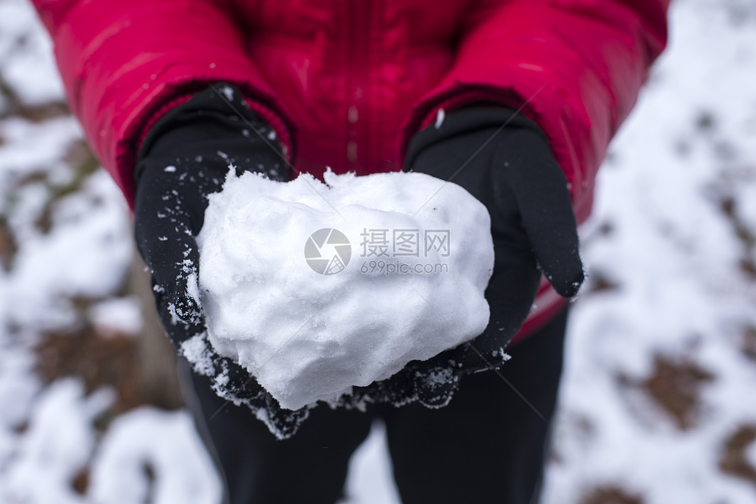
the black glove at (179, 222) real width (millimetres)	90
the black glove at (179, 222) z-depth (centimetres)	36.7
